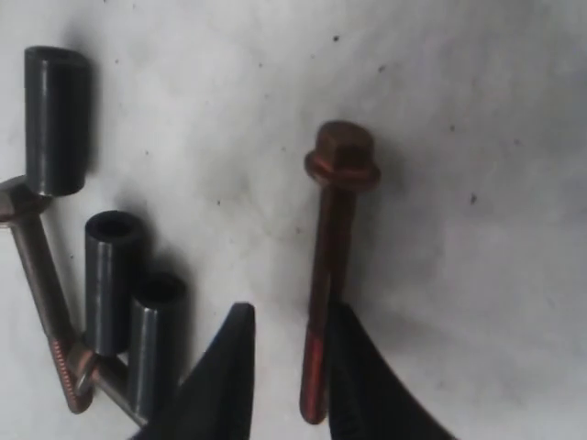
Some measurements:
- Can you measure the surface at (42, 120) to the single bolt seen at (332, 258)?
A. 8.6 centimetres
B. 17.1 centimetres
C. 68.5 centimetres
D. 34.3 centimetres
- A
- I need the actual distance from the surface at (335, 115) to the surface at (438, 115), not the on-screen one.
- 2.3 centimetres
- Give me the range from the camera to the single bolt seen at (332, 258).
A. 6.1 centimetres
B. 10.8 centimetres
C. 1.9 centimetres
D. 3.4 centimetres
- B
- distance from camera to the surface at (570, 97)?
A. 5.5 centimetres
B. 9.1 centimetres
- B
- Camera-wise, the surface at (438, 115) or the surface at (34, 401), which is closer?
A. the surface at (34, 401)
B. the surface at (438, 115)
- B
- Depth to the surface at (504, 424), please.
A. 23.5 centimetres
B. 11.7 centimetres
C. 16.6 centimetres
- B
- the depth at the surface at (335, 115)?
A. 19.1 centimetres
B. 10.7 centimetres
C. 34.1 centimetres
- B
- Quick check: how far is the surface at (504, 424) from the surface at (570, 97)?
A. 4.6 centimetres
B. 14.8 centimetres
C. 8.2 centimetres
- C
